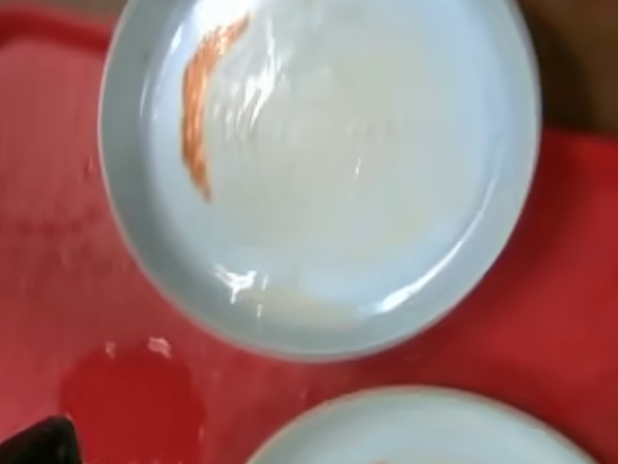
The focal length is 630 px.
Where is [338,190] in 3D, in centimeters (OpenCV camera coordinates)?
(1.3, -1.8, 27.2)

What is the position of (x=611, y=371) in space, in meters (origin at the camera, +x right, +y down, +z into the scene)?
(0.119, 0.055, 0.241)

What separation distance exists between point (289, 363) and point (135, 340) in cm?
7.7

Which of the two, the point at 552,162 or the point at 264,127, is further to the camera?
the point at 264,127

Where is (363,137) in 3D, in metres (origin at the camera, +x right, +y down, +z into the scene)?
(0.023, -0.040, 0.264)

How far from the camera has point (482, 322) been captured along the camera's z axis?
257mm

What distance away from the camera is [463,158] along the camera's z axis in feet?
0.783

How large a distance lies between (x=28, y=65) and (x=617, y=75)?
0.283 meters

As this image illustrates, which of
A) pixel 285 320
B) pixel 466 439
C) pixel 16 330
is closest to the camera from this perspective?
pixel 466 439

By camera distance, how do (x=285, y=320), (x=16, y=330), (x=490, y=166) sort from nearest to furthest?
(x=490, y=166), (x=285, y=320), (x=16, y=330)

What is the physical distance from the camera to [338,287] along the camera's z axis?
10.77 inches

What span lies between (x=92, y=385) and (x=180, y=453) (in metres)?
0.055

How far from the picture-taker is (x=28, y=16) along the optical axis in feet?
1.056

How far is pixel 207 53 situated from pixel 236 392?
151mm

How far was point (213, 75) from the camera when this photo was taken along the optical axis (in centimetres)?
27.9

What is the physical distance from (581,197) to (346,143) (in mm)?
99

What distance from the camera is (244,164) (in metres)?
0.285

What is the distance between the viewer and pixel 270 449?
26.9 cm

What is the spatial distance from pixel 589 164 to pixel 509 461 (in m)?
0.122

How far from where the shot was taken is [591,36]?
0.251 metres

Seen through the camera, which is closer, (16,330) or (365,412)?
(365,412)

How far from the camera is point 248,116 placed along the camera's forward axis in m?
0.281

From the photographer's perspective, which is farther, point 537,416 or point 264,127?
point 264,127
